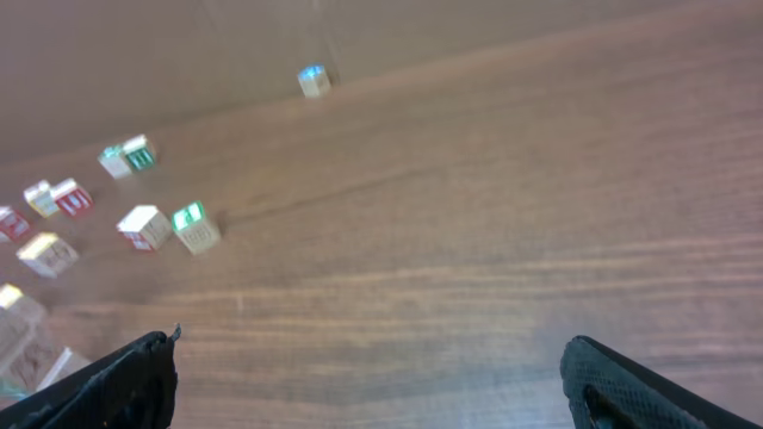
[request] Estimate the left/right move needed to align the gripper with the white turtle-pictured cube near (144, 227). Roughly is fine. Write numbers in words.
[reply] left by two hundred twenty-four millimetres
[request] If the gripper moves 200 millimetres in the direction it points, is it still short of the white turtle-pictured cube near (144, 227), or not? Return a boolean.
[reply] true
